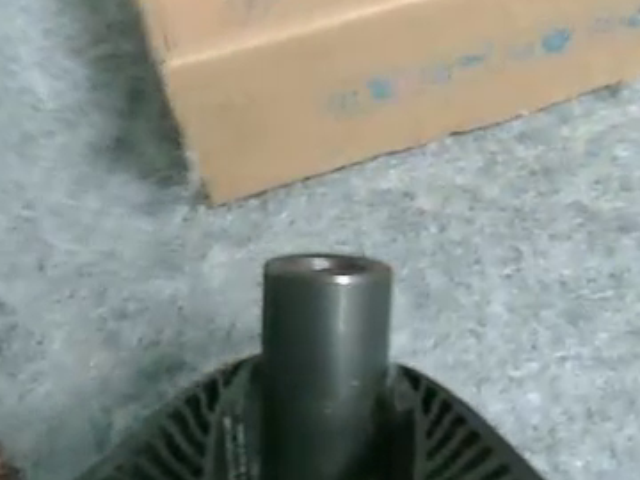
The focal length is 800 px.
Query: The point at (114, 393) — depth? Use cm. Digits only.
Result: 18.4
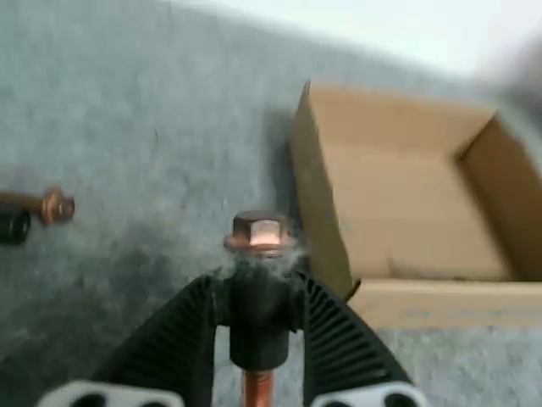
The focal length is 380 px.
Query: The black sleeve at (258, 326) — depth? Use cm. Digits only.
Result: 11.4
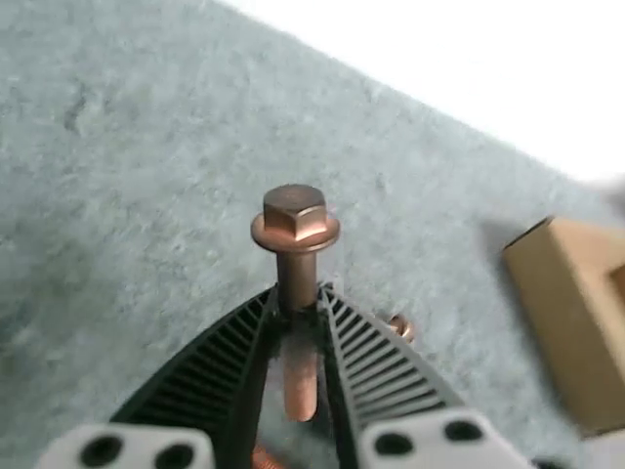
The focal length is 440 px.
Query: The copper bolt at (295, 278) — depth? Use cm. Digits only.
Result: 11.7
